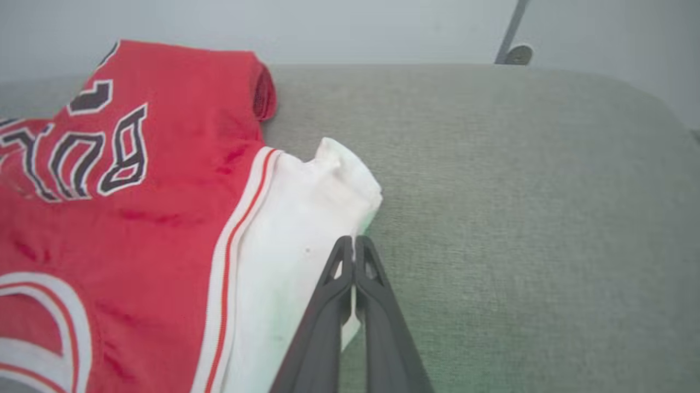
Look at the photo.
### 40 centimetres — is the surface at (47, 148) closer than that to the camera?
yes

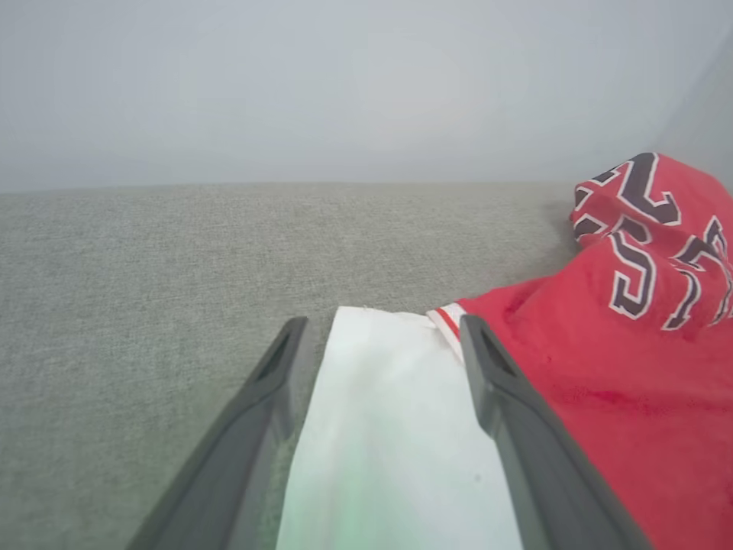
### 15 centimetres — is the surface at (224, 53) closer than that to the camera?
no

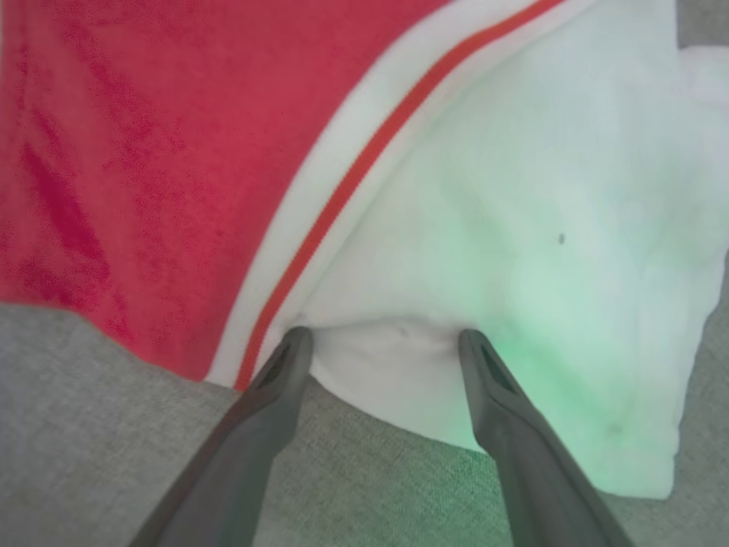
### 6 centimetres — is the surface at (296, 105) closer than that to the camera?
no

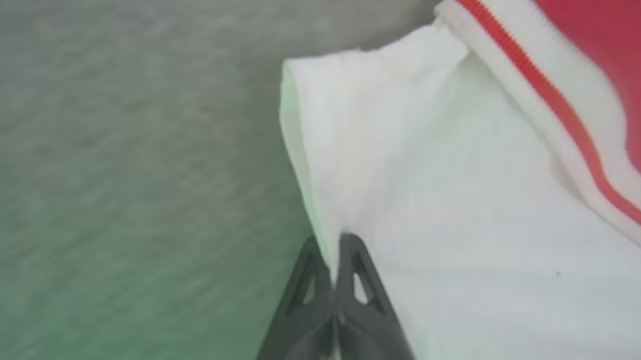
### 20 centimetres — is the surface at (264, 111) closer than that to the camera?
yes

